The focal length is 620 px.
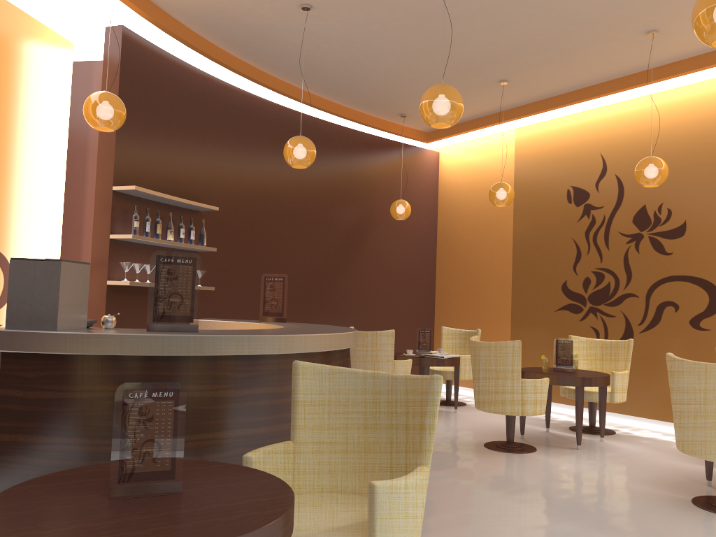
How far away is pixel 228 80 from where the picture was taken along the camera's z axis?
737 cm

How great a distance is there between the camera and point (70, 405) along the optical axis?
2.87 m

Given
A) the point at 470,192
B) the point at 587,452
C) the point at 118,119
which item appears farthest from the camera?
the point at 470,192

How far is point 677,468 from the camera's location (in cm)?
523

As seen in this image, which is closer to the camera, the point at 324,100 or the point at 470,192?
the point at 324,100

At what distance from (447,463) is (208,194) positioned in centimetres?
389

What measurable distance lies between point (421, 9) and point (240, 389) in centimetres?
409

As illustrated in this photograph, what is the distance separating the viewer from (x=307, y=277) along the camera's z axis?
8.28m

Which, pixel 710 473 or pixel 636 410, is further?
pixel 636 410

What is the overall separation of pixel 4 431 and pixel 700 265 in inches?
262

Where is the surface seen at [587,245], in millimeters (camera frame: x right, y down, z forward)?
(2899, -287, 7827)

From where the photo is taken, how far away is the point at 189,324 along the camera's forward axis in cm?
323

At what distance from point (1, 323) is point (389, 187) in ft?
18.4

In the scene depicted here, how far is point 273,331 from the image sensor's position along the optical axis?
3598 millimetres

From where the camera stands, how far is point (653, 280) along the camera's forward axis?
23.4ft

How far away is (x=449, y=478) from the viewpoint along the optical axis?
4.65 metres

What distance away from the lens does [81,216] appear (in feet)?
21.6

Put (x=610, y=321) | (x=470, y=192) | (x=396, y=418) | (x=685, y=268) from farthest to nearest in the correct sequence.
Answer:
(x=470, y=192), (x=610, y=321), (x=685, y=268), (x=396, y=418)

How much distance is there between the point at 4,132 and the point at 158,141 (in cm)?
138

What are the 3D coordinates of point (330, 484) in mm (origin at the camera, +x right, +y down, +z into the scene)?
(-119, 933, 2682)

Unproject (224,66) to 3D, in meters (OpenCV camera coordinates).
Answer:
(-1.48, -2.24, 6.88)

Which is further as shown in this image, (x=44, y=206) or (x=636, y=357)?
(x=636, y=357)

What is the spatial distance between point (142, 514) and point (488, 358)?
4.26 meters
